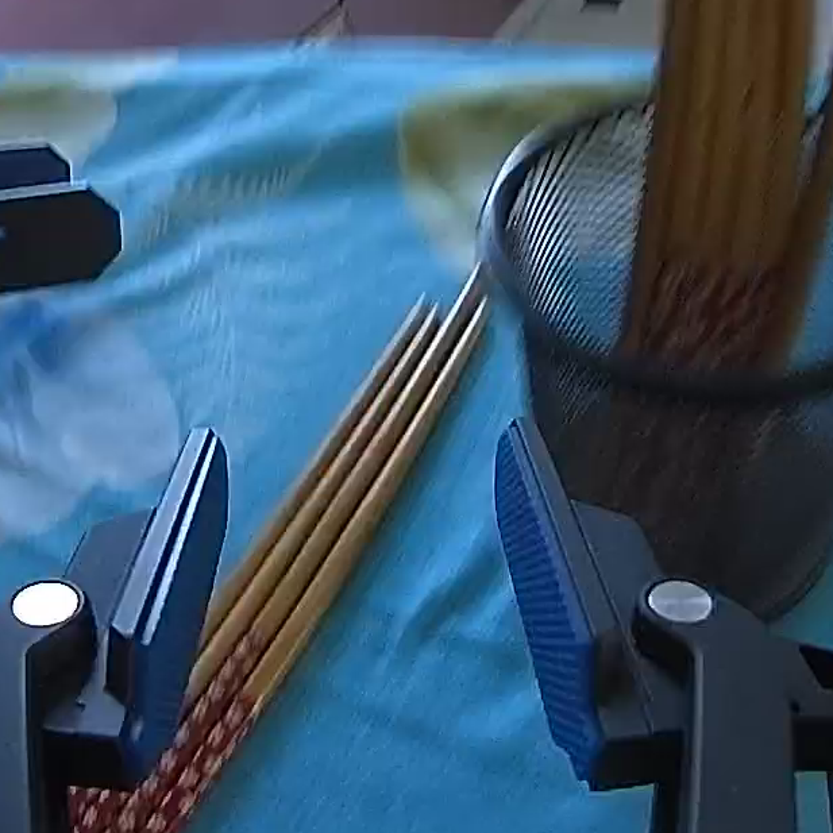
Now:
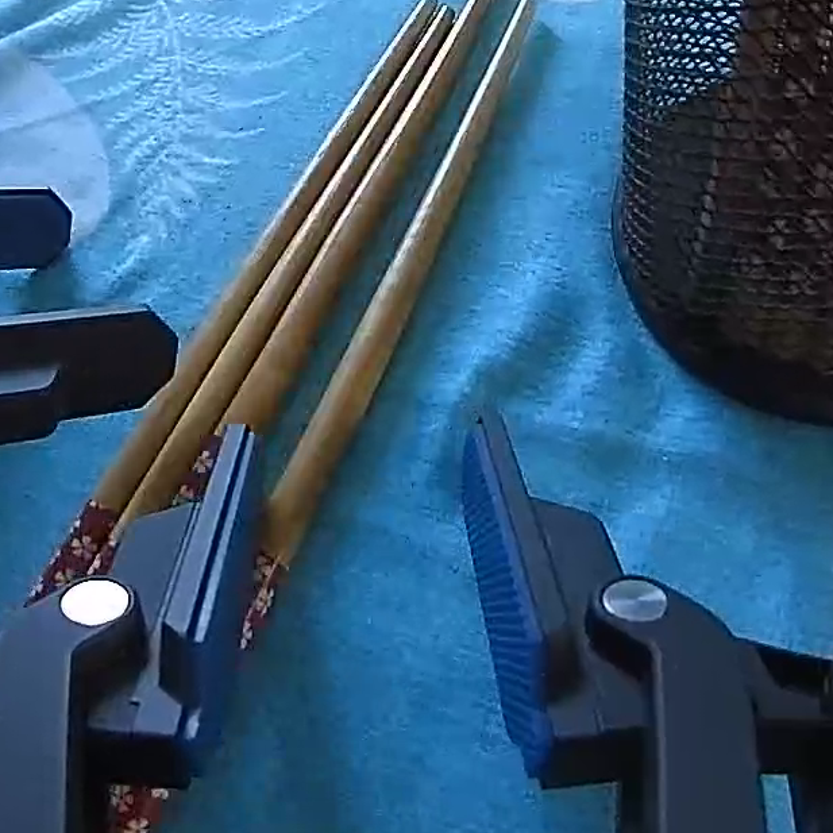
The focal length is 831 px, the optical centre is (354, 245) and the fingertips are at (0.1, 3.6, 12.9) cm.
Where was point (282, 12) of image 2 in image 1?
[315, 299]
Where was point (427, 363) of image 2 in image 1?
[396, 588]
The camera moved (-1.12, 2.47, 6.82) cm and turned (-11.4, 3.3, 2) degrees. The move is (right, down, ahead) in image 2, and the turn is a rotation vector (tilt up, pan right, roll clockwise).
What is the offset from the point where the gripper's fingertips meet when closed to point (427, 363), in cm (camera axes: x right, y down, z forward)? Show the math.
Same point in image 1: (396, 588)
Lens distortion: large, but it mostly cancels out here
With the camera's turn undone = (396, 588) rotated by (11.4, -3.3, -2) degrees = (355, 406)
Shift in x = 355 - 427 = -72 px
Pixels from centre = 355 - 354 = 1 px
Depth = (focal length · move right - pixels from centre · move ahead) / shift = (831 · (-1.12) - 1 · 6.82) / (-72) = (-930.72 - 6.82) / (-72) = -937.54 / (-72) = 13.0 cm
Right of the camera = (x - centre x) · depth / focal length = (427 - 354) · 13.0 / 831 = 1.1 cm
Down from the camera = (y - centre y) · depth / focal length = (363 - 245) · 13.0 / 831 = 1.8 cm
From the fingertips = (right, down, depth) - fingertips = (1.1, 1.8, 13.0) - (0.1, 3.6, 12.9) = (1.0, -1.8, 0.1) cm
Between the fingers? maybe
